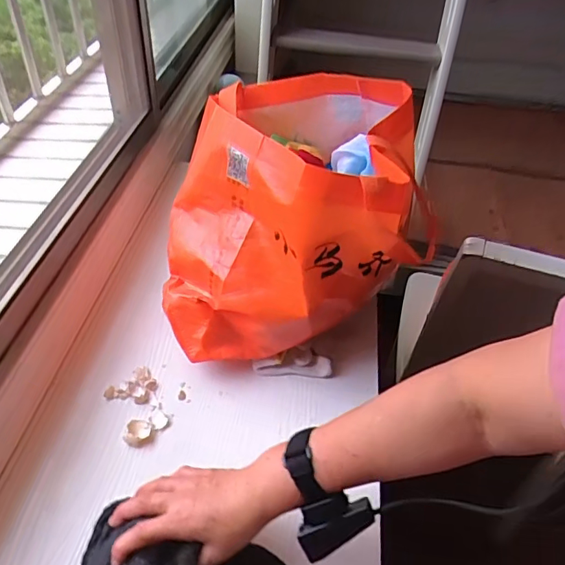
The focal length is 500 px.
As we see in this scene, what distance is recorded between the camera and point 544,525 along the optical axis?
1046 mm

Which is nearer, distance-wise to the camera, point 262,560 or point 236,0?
point 262,560

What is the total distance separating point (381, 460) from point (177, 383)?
33.0cm

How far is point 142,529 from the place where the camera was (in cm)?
46.1

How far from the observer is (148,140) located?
98.9 centimetres

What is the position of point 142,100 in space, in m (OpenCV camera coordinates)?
(-0.269, -0.351, 0.959)

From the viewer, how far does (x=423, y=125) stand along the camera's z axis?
1.227 meters

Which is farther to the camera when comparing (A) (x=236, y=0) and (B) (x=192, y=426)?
(A) (x=236, y=0)

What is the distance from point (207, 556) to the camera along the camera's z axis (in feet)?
1.535

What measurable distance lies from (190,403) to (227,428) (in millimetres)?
58

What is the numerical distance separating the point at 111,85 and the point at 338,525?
86.4cm

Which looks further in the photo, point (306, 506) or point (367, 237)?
point (367, 237)

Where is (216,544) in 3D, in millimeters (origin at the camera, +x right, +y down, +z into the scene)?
(-60, 240, 456)

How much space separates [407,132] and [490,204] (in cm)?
120.0

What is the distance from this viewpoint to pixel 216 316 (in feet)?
2.084

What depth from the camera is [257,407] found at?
0.660 m

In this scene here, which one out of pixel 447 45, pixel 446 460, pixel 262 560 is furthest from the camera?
pixel 447 45

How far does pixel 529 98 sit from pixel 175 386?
1801 millimetres

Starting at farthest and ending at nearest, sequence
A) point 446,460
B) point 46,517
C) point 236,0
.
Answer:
point 236,0 → point 46,517 → point 446,460

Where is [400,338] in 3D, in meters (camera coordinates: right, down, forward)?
(0.354, 0.169, 1.499)

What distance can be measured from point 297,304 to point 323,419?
0.183 metres

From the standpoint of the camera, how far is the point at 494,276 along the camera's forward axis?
0.688 metres

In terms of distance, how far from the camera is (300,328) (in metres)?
0.628
